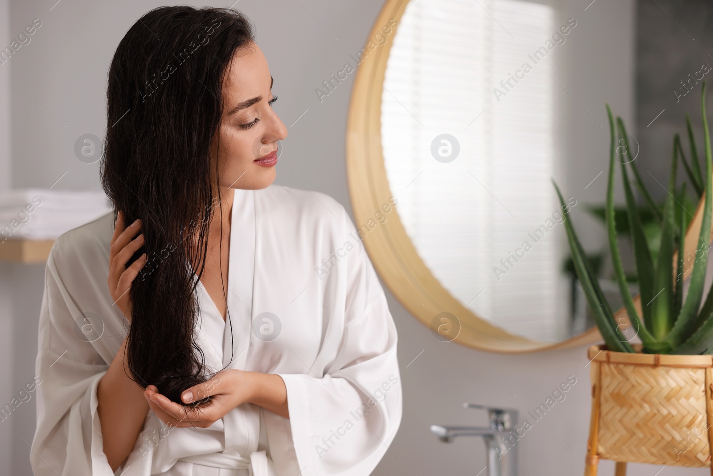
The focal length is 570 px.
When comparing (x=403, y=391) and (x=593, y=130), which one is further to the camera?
(x=403, y=391)

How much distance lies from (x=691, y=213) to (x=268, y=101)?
0.57 metres

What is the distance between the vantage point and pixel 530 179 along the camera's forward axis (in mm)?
1010

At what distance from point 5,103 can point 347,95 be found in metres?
0.80

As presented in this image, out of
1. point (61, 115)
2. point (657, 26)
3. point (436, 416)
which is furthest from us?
point (61, 115)

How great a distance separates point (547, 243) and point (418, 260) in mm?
264

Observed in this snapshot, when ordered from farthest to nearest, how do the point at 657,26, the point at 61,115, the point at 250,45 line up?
1. the point at 61,115
2. the point at 657,26
3. the point at 250,45

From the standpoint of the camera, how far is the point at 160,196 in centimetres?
65

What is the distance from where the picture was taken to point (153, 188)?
0.64 meters

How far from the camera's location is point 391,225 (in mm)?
1147

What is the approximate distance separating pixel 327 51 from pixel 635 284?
740 mm

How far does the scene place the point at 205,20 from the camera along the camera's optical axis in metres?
0.64

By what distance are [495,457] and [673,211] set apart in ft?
1.35

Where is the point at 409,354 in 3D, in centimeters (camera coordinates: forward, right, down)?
(112, 11, 23)

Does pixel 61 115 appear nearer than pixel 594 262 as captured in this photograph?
No

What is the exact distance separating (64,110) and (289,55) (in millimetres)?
534

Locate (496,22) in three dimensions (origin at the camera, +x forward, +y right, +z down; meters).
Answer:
(1.05, 0.26, -0.40)

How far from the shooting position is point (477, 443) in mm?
1008

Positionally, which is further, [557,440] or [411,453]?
[411,453]

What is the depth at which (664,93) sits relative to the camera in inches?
32.2

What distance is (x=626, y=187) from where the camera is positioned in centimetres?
77

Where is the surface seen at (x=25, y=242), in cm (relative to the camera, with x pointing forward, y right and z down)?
(107, -63, 1)

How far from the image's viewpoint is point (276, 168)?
1.23 m
